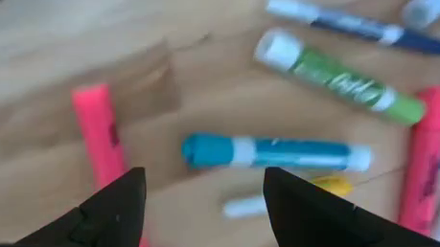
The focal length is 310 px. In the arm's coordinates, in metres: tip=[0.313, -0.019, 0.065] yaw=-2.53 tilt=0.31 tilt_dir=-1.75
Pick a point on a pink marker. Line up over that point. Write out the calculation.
Pink marker: pixel (102, 146)
Spot straight below the gripper: (167, 144)
Gap right in the picture ~ -0.038 m
Gap up in the picture ~ 0.001 m
Picture right, in the arm's axes = (cos(yaw), sin(yaw)) = (cos(-2.53), sin(-2.53)) = (-0.819, -0.574)
Picture up, in the arm's axes = (-sin(yaw), cos(yaw)) = (0.574, -0.819)
Move = gap right * picture right + gap up * picture up = -0.038 * (-0.819, -0.574) + 0.001 * (0.574, -0.819) = (0.032, 0.021) m
New position = tip + move = (0.313, -0.019) + (0.032, 0.021) = (0.345, 0.002) m
Length of the move = sqrt(0.032**2 + 0.021**2) = 0.038 m
Lined up before the move (within 0.02 m)? 0.038 >= 0.02, so no
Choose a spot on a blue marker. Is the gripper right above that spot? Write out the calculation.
Blue marker: pixel (273, 154)
Spot straight below the gripper: (167, 144)
Gap right in the picture ~ 0.061 m
Gap up in the picture ~ -0.007 m
Picture right, in the arm's axes = (cos(yaw), sin(yaw)) = (cos(-2.53), sin(-2.53)) = (-0.819, -0.574)
Picture up, in the arm's axes = (-sin(yaw), cos(yaw)) = (0.574, -0.819)
Move = gap right * picture right + gap up * picture up = 0.061 * (-0.819, -0.574) + (-0.007) * (0.574, -0.819) = (-0.054, -0.029) m
New position = tip + move = (0.313, -0.019) + (-0.054, -0.029) = (0.259, -0.048) m
Length of the move = sqrt((-0.054)**2 + (-0.029)**2) = 0.061 m
Lined up (within 0.02 m)? 0.061 >= 0.02, so no
